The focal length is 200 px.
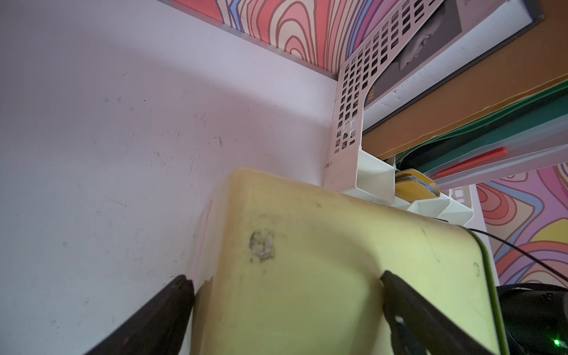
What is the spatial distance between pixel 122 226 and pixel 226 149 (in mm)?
160

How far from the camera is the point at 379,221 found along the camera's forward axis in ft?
0.343

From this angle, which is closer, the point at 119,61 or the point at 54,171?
the point at 54,171

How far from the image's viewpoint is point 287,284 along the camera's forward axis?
7.5 cm

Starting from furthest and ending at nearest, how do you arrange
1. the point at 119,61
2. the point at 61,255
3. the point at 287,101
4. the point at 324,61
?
the point at 324,61
the point at 287,101
the point at 119,61
the point at 61,255

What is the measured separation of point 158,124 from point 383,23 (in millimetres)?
429

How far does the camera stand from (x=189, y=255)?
260 mm

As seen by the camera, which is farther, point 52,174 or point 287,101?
point 287,101

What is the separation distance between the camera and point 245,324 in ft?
0.217

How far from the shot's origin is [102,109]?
0.258m

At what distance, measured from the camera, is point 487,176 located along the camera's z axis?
0.332 meters

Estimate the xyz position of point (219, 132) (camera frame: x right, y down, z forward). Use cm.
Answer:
(-10.3, -6.4, 31.9)

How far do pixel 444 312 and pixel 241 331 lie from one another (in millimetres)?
112

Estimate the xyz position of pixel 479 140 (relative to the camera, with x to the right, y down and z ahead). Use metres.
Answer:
(0.257, -0.043, 0.262)

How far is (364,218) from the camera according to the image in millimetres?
100

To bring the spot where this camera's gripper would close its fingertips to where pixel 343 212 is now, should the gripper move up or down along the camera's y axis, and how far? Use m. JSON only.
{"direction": "up", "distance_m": 0.034}

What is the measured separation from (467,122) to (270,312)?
29.2 cm

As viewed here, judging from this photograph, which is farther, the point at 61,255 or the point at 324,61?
the point at 324,61

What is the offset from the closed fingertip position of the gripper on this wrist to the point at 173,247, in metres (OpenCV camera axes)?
(-0.142, 0.037, 0.159)

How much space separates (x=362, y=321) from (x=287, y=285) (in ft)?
0.124

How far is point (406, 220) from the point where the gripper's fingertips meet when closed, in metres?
0.079

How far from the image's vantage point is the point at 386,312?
9.2 centimetres

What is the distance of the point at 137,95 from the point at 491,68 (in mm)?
445

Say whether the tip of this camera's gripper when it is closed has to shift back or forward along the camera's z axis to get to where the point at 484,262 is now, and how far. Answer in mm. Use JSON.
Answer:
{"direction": "forward", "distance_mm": 43}

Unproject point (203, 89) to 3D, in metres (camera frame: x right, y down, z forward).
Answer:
(-0.132, -0.131, 0.326)

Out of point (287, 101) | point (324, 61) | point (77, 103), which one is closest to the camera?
point (77, 103)

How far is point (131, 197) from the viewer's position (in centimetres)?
24.9
